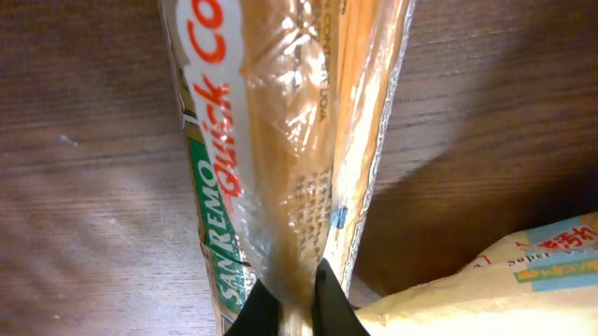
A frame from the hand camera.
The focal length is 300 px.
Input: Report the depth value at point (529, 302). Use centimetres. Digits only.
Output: 10.8
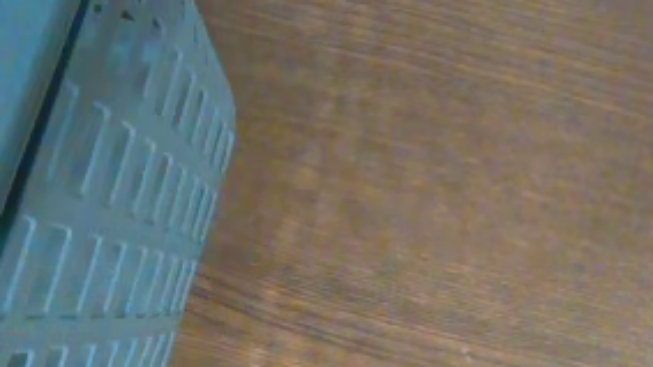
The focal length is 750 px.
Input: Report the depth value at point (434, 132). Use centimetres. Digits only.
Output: 42.6
